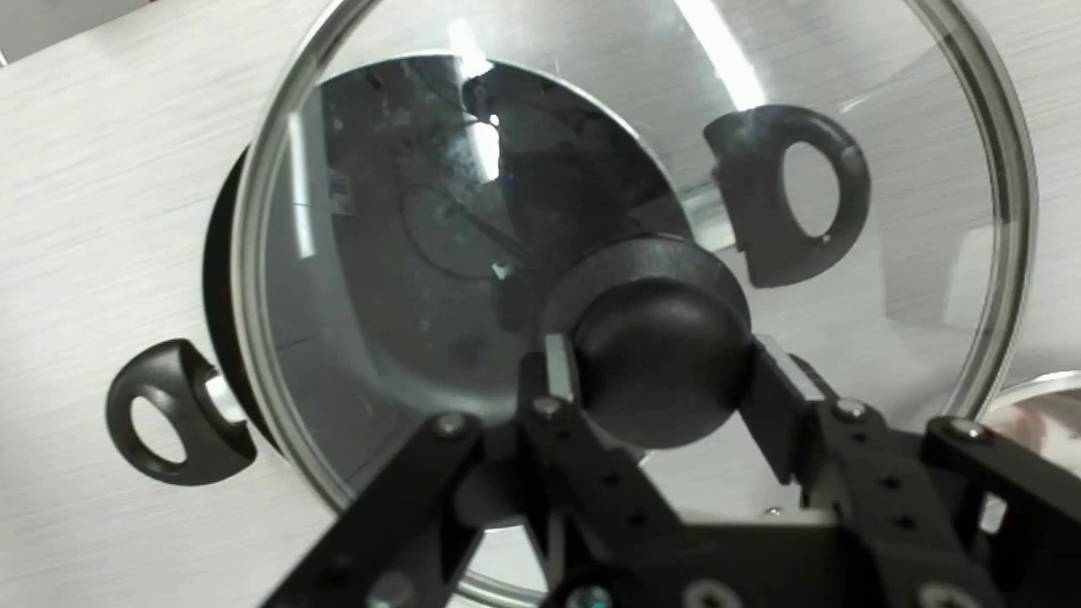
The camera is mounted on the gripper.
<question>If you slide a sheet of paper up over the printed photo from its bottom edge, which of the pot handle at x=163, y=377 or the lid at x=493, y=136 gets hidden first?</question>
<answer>The pot handle.</answer>
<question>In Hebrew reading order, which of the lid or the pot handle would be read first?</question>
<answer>The lid.</answer>
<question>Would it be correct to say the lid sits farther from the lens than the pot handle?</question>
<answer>No.</answer>
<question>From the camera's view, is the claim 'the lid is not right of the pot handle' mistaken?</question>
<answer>Yes.</answer>
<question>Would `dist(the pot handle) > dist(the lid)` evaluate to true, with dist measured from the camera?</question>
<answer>Yes.</answer>
